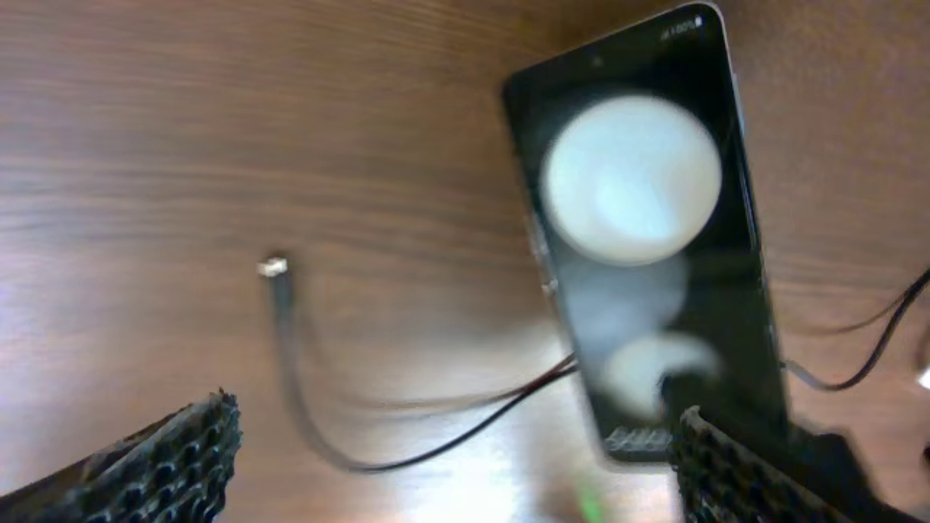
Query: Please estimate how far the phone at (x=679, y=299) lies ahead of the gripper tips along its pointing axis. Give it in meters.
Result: approx. 0.071 meters
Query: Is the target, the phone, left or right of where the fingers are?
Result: right
